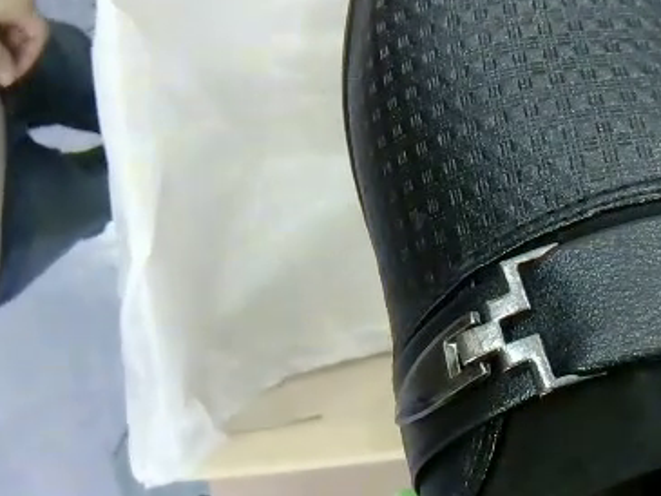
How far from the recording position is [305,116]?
13.82 inches

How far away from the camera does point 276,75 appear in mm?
349

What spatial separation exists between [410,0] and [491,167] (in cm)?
4.1

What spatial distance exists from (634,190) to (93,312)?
4.403ft

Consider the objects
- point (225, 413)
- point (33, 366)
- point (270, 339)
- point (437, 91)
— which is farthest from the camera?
point (33, 366)

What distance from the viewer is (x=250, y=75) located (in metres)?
0.349

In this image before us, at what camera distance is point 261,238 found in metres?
0.360

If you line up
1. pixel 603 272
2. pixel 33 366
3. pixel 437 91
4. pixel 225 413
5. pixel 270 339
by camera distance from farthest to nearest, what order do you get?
pixel 33 366, pixel 270 339, pixel 225 413, pixel 437 91, pixel 603 272

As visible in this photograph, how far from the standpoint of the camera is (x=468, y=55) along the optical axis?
0.382ft

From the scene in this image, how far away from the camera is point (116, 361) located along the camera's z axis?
4.360 ft

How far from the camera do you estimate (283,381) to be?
336 millimetres

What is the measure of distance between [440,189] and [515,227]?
0.018m

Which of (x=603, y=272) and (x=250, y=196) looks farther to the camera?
(x=250, y=196)

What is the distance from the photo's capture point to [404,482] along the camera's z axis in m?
0.381

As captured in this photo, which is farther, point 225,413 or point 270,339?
point 270,339

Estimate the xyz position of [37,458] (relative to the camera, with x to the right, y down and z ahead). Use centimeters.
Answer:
(-69.8, 47.3, 138.5)

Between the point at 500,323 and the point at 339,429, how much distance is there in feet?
0.631

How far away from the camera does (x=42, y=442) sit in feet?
4.515

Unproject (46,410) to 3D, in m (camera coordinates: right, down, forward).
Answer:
(-0.648, 0.348, 1.362)

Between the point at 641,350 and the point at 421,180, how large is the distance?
52 mm

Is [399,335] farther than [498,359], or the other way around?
[399,335]

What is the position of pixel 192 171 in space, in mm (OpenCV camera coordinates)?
(-62, -35, 293)
